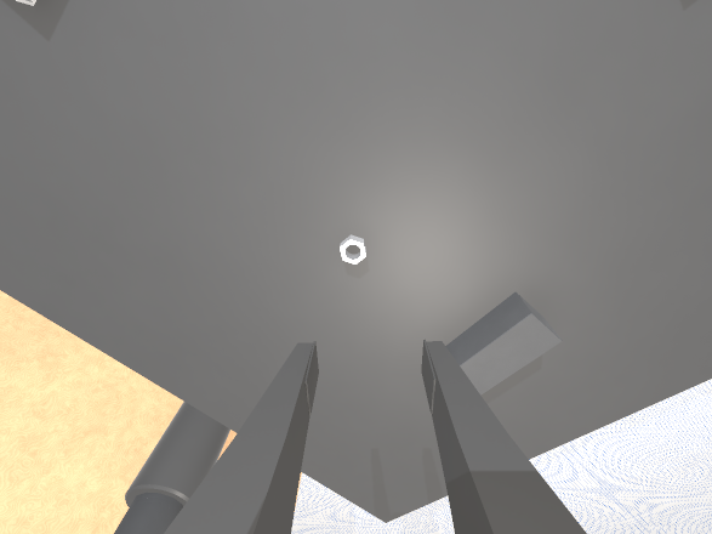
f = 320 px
Does the block seen at <502, 342> lie left or right of the jaws?
In this image, the block seen at <502, 342> sits on the gripper's right.
Please tell me how far I should go up or down in the tool frame to center on the spot at pixel <688, 216>. Measure in inches.
In the eye-in-hand camera, the up/down gap between the gripper's aim and the spot at pixel <688, 216> is 1.1 inches up.
Looking down the gripper's axis, how far ahead of the tips is the nut seen at <351, 256> in inches?
Along where the gripper points, the separation between its tips and the nut seen at <351, 256> is 5.1 inches.
The nut seen at <351, 256> left of the gripper? Answer yes or no.
Yes.
How big is the sideways gap from the hand to the spot at pixel <688, 216>, and which way in inches?
Lining my fingers up with the spot at pixel <688, 216> takes a sideways move of 9.6 inches to the right.
Relative move from jaws to the spot at pixel <383, 227> in inches?
From the current fingertip position, the spot at pixel <383, 227> is reached by moving 0.5 inches to the right, 0.7 inches up and 5.2 inches forward.
fingertips—the spot at pixel <178, 164> distance in inches?
The distance separating the spot at pixel <178, 164> from the fingertips is 8.0 inches.
